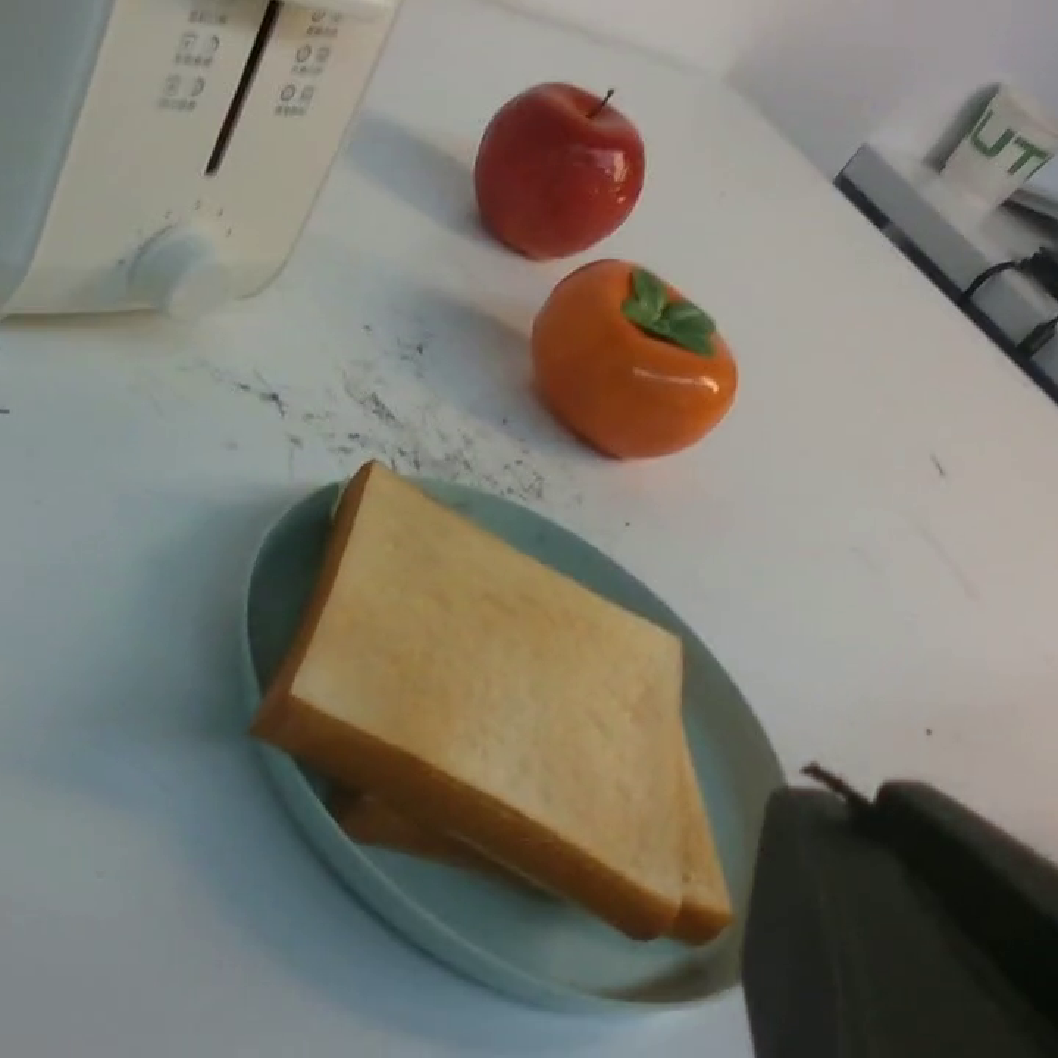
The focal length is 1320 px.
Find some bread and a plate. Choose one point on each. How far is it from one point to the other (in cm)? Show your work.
Bread: pixel (476, 688), depth ≈ 34.6 cm
Plate: pixel (509, 935), depth ≈ 33.1 cm
Offset in the image plane ≈ 6.0 cm
Depth offset = 34.6 - 33.1 = 1.5 cm
Distance = √(offset in the image plane² + depth offset²) = √(6.0² + 1.5²) = 6.2 cm
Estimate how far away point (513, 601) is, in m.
0.384
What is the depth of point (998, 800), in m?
0.520
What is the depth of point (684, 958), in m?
0.351
